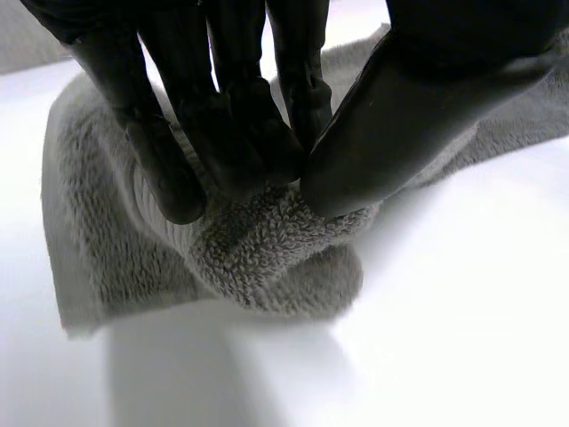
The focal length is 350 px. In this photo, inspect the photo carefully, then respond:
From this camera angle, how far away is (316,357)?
158 millimetres

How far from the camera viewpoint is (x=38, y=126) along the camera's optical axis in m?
0.376

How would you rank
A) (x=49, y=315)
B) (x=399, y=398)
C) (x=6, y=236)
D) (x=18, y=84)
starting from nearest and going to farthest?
(x=399, y=398)
(x=49, y=315)
(x=6, y=236)
(x=18, y=84)

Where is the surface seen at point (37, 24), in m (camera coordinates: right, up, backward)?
(-0.390, 0.302, -0.545)

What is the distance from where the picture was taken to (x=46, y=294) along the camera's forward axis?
0.653 feet

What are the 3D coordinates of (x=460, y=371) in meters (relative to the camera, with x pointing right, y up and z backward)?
(0.077, -0.068, -0.152)

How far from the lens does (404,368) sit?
0.154 m

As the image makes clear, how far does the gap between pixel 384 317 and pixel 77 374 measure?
149 millimetres

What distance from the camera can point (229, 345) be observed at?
165 mm

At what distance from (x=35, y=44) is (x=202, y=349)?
24.84 inches

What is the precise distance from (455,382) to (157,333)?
13.9 centimetres

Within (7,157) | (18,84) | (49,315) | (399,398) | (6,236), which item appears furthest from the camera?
(18,84)

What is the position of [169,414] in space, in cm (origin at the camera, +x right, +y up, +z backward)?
(-4.9, -8.4, -14.7)

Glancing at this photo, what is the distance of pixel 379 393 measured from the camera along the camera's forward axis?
0.147 meters

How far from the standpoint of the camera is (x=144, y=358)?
164mm

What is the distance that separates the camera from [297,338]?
165mm

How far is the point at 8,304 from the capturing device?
19.6 centimetres

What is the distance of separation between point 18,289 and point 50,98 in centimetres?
33.9

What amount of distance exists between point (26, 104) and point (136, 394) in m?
0.442

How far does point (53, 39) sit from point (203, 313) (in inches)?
24.08

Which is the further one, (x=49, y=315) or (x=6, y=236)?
(x=6, y=236)

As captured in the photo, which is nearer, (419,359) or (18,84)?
(419,359)

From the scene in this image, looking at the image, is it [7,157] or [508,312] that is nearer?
[508,312]
